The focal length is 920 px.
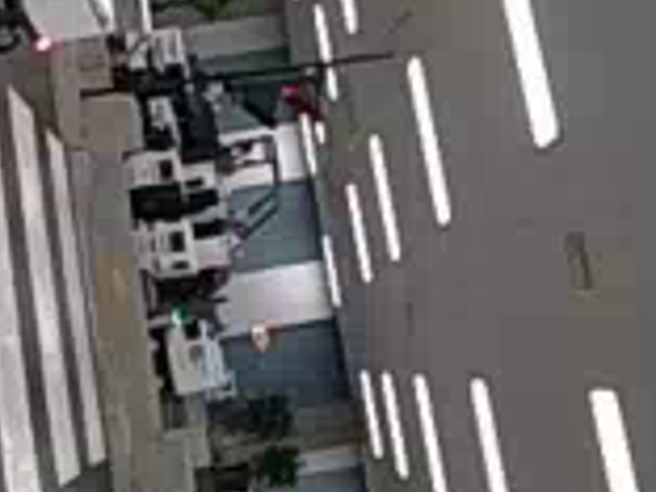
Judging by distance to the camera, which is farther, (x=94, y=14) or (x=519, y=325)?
(x=519, y=325)

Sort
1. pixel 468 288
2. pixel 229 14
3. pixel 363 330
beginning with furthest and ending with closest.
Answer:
1. pixel 229 14
2. pixel 363 330
3. pixel 468 288

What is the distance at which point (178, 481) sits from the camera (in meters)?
6.500

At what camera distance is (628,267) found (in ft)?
12.509

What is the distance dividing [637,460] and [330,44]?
24.897 ft

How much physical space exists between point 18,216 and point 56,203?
3.463 ft

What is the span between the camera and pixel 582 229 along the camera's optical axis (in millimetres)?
4221

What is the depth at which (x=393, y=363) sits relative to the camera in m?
10.041

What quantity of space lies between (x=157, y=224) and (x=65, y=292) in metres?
3.431

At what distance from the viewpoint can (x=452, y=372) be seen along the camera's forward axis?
738.8cm

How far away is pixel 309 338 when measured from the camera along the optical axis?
1490.2 cm

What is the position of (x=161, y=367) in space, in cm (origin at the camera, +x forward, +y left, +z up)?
(909.0, 167.8, -121.6)

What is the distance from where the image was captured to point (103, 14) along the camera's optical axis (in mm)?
4459

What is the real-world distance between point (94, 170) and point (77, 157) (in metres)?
0.406

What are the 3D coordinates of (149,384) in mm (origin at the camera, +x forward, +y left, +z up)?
(7191, 1428, -1096)

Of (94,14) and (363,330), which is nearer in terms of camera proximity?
(94,14)

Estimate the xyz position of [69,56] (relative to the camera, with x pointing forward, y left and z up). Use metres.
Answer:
(6.695, 1.952, 1.424)

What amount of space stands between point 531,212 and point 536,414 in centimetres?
123.9

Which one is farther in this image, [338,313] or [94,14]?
[338,313]

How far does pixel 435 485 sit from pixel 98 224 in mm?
4005

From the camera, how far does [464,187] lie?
6075 millimetres

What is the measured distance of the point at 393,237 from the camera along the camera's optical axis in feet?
29.158

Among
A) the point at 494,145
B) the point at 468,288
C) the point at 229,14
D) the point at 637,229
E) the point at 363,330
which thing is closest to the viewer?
the point at 637,229
